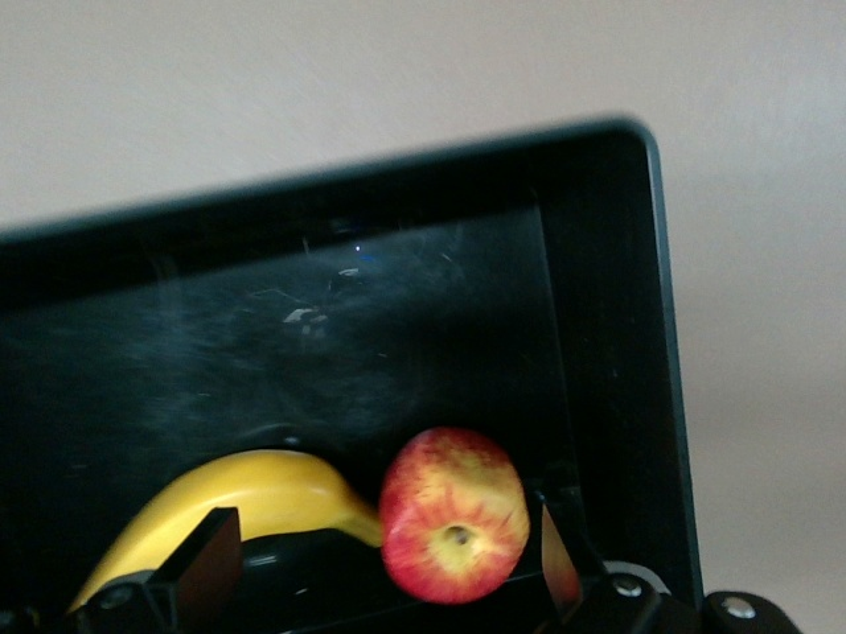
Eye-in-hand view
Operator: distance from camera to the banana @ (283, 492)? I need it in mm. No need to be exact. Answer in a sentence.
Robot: In this image, the depth of the banana @ (283, 492) is roughly 241 mm.
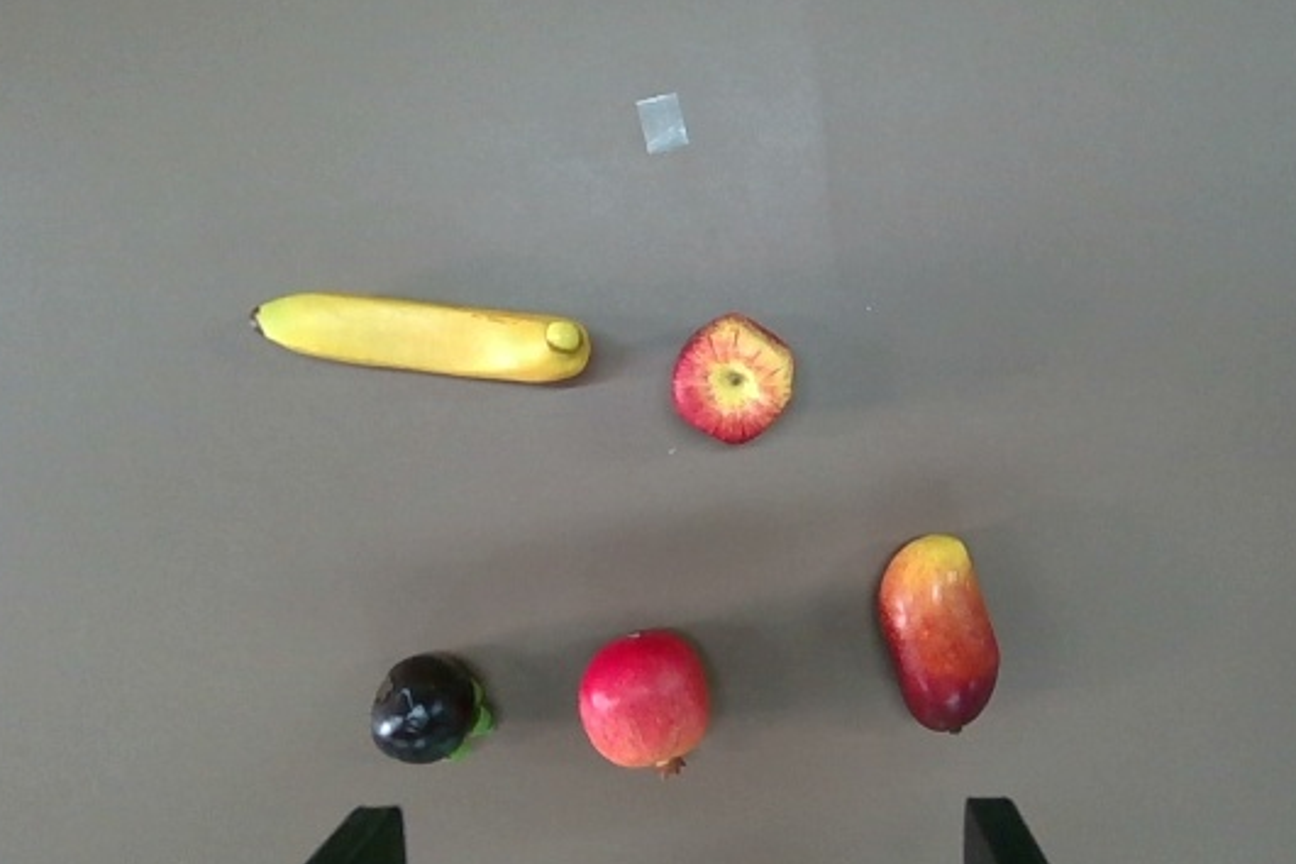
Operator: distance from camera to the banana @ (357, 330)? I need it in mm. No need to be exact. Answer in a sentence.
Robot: In this image, the depth of the banana @ (357, 330) is roughly 512 mm.
